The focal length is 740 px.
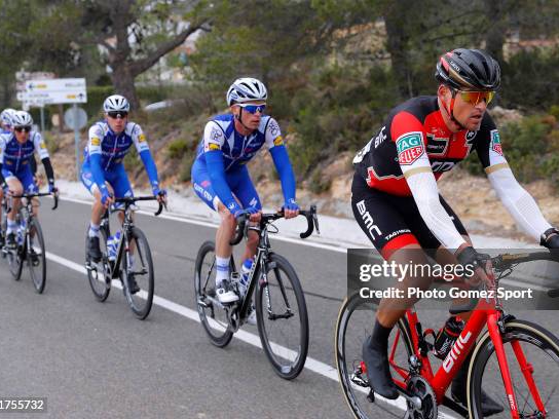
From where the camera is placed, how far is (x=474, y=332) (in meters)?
3.39

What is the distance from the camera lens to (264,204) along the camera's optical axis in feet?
49.2

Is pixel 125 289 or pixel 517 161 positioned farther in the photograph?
pixel 517 161

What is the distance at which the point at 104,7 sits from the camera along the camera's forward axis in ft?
84.8

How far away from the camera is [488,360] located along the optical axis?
3.25 metres

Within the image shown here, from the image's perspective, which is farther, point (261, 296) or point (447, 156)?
point (261, 296)

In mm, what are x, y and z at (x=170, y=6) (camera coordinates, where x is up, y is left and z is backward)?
(6767, 3648, -24590)

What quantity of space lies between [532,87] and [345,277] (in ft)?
29.8

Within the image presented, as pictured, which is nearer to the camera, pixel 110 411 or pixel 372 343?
pixel 372 343

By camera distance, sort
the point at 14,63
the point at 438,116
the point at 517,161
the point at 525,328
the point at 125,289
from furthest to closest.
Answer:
1. the point at 14,63
2. the point at 517,161
3. the point at 125,289
4. the point at 438,116
5. the point at 525,328

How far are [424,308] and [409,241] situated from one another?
4.68ft

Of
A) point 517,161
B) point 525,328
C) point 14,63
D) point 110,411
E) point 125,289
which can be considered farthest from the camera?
point 14,63

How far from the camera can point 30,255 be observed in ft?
28.3

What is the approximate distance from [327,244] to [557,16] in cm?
719

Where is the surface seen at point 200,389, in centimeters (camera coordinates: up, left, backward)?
(-126, 55, -513)

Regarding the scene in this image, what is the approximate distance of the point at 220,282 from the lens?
592cm

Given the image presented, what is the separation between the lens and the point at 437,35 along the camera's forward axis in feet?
49.7

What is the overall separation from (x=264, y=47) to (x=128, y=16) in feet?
43.2

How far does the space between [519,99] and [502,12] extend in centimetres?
208

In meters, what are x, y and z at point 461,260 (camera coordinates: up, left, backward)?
(-0.21, -0.76, -3.07)

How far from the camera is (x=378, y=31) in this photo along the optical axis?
15.5 metres

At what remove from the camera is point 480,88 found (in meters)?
3.38

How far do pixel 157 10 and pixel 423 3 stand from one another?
493 inches
